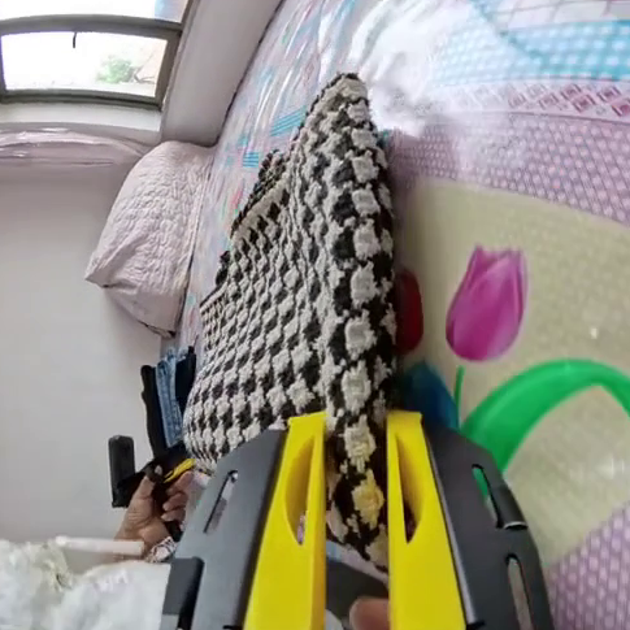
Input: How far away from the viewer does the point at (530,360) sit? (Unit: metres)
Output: approximately 0.124 m
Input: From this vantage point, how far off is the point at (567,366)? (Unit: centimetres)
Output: approximately 11.1 cm
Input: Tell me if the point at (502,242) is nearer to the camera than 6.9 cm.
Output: no
